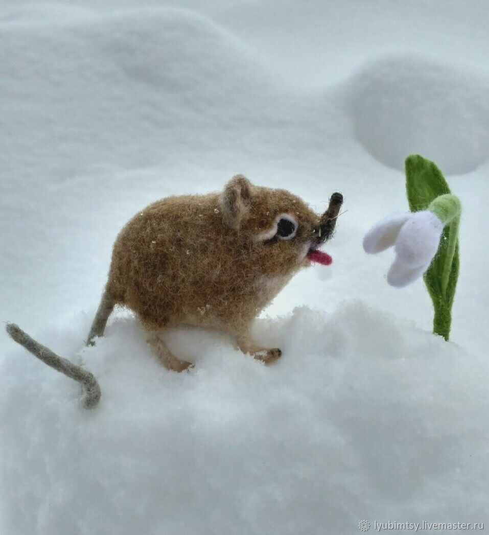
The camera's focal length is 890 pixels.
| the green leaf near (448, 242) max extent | 66 millimeters |
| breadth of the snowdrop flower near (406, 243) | 24 millimeters |
